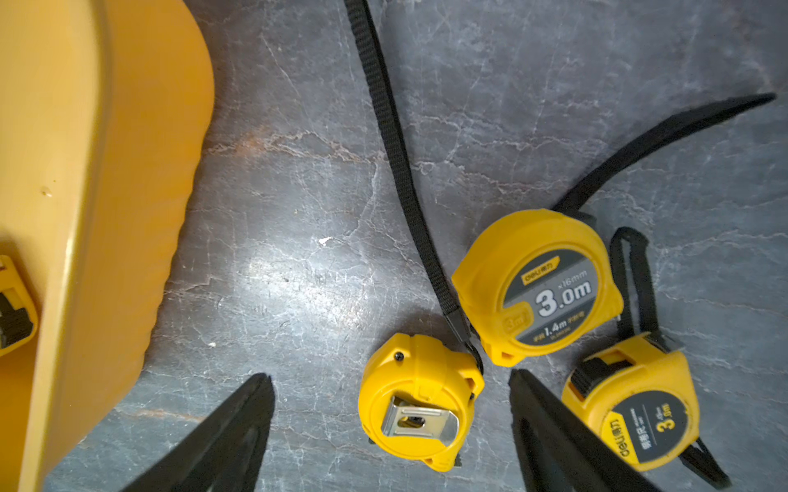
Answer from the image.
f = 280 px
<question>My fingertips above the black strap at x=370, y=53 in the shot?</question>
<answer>No.</answer>
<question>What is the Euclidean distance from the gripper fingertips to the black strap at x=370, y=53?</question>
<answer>120 mm.</answer>
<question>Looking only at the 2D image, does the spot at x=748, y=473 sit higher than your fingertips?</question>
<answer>No.</answer>
